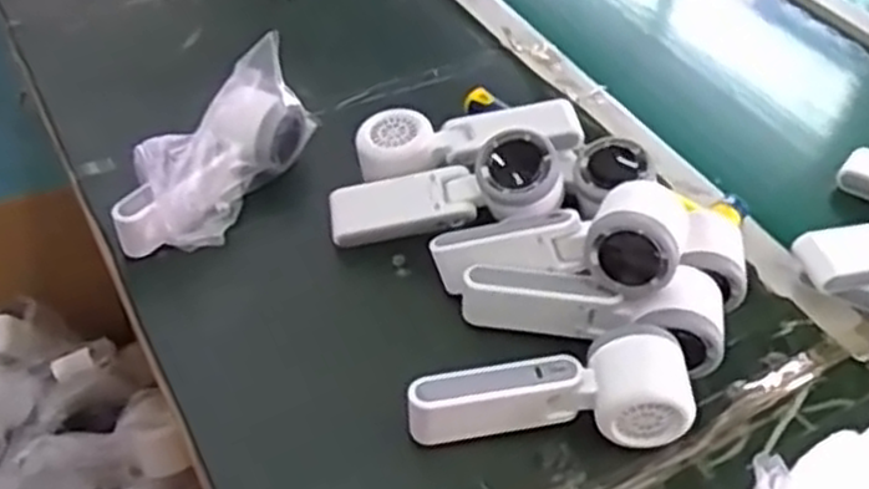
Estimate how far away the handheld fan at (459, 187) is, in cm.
65.4
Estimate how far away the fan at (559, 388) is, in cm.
55.0
